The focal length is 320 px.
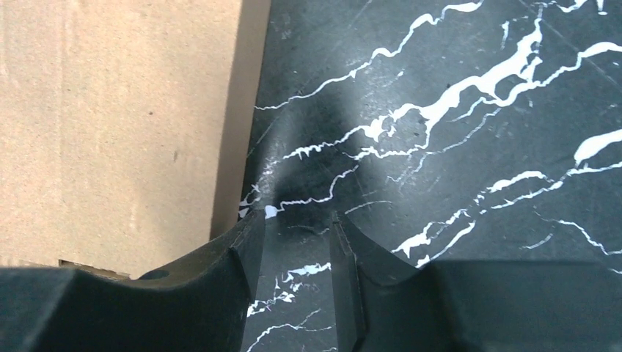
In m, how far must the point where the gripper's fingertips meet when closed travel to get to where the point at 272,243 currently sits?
0.037

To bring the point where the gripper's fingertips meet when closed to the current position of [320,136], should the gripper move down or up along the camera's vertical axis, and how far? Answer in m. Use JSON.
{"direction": "up", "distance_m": 0.039}

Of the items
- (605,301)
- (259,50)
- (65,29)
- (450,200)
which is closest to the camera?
(605,301)

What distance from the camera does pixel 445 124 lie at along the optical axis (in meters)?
0.156

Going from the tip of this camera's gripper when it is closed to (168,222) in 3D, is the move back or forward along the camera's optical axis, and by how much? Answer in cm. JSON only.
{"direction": "back", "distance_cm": 2.8}

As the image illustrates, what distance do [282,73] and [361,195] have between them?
0.074 meters

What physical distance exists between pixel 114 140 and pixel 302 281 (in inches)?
4.71

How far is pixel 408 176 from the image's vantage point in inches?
6.46

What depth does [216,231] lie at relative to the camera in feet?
0.425

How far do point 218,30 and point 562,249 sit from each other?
0.197m

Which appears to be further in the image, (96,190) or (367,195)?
(367,195)

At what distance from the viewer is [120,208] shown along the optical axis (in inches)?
4.78

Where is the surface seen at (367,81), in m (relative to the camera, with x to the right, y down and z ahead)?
(0.027, -0.047, 0.154)

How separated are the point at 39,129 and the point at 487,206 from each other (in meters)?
0.201

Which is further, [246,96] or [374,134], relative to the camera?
[374,134]

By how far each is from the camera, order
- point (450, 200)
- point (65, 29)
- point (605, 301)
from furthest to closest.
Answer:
point (450, 200) > point (65, 29) > point (605, 301)

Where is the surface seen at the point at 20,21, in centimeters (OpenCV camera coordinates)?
(-9.9, -5.3, 10.7)

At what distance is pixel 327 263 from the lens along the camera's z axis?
179 millimetres

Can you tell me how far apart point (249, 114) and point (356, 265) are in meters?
0.097

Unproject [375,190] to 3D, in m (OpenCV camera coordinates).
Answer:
(0.033, 0.006, 0.167)

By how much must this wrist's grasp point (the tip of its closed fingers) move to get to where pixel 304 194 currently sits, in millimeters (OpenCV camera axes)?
(4, -9, 21)

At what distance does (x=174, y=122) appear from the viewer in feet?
0.367

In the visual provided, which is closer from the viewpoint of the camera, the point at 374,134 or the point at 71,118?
the point at 71,118

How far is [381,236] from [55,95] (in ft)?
0.511

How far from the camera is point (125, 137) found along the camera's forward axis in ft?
0.376

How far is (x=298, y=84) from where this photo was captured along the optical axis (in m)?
0.156

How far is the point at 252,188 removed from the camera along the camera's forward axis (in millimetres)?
171
